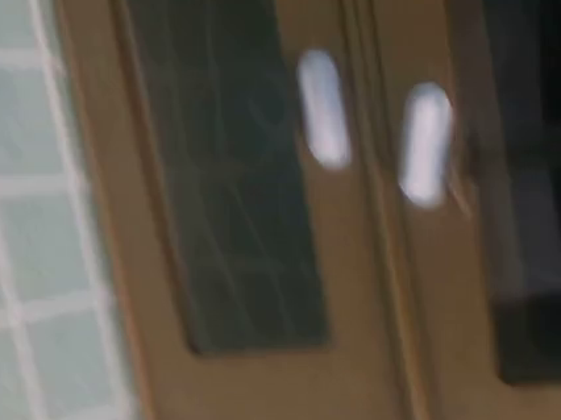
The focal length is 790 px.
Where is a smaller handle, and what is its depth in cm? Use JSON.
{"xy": [327, 131], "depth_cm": 30.1}
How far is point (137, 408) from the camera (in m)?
0.34
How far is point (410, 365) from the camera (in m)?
0.31
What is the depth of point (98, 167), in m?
0.34
